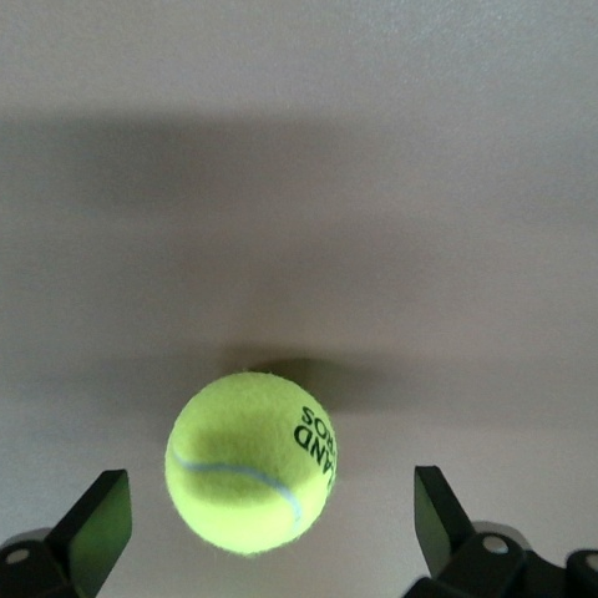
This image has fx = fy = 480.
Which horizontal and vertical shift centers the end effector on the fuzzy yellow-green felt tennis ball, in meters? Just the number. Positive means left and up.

[0.007, 0.007]

